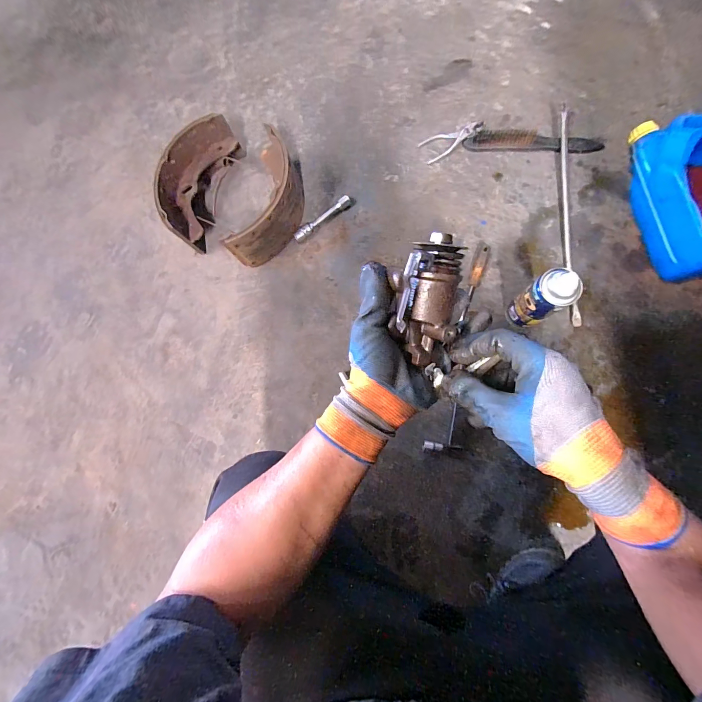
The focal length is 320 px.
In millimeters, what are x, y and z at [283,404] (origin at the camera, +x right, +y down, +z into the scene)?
(-145, 114, 690)

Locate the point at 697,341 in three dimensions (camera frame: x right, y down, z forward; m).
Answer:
(0.669, -0.017, 0.622)

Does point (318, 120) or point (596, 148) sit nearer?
point (596, 148)

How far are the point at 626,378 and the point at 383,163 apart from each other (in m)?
0.677

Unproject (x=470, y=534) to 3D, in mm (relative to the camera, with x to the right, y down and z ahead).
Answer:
(226, 346, 608)

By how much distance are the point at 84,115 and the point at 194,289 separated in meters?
0.612

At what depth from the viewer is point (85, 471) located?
2.384 feet

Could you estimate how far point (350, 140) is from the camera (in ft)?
2.455

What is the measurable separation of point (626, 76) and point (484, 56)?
0.998 feet

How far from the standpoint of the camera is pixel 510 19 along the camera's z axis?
0.761 meters

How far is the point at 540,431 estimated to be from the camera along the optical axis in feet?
0.773

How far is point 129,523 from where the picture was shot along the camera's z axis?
2.259 feet

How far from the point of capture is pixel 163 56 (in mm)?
794

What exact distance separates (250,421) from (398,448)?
317 mm

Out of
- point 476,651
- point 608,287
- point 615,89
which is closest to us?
point 476,651

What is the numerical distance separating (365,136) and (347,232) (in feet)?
0.755

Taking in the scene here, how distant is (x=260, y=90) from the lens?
0.808 m

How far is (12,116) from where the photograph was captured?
2.827ft

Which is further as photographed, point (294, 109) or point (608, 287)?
point (294, 109)

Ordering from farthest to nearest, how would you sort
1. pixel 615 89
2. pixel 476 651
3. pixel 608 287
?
1. pixel 615 89
2. pixel 608 287
3. pixel 476 651

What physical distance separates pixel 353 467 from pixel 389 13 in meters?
1.072

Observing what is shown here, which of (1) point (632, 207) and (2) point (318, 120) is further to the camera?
(2) point (318, 120)

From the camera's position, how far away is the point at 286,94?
80.0 cm
